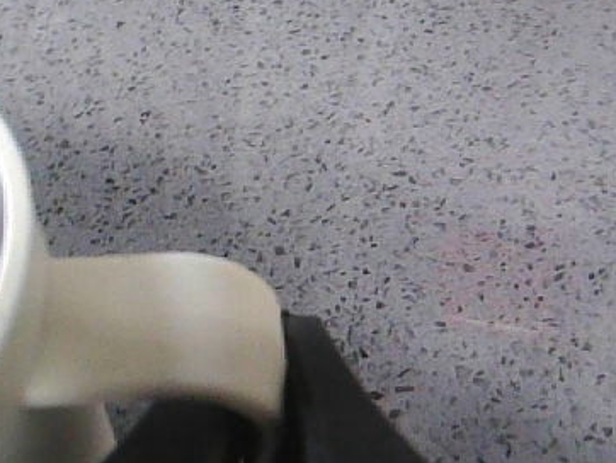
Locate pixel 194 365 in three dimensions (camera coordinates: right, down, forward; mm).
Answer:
(-12, 14, 87)

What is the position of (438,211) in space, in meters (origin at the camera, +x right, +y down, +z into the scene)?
(0.035, -0.005, 0.231)

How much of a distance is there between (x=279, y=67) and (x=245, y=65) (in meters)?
0.011

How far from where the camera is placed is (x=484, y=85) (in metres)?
0.259

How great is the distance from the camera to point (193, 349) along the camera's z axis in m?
0.088

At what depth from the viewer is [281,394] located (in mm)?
94

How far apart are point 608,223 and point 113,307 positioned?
178mm

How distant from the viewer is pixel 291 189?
0.231 meters

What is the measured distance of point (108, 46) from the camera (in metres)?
0.253

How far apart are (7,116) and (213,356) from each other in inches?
6.75

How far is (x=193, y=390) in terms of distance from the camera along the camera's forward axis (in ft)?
0.285

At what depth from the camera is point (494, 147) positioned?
0.805 feet

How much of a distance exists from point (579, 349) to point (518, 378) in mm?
18

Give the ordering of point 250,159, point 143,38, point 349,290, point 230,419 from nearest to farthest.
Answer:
point 230,419 < point 349,290 < point 250,159 < point 143,38

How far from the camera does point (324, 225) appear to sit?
225mm

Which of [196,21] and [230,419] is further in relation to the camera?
[196,21]

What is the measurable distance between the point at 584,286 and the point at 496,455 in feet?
0.174

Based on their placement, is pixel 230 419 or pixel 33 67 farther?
pixel 33 67

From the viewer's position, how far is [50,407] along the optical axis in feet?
0.279

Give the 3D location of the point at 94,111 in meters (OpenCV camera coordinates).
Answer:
(-0.062, -0.035, 0.239)

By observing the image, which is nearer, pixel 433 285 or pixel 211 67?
pixel 433 285

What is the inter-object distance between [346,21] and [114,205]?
0.101m

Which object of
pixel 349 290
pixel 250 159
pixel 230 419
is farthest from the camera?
pixel 250 159
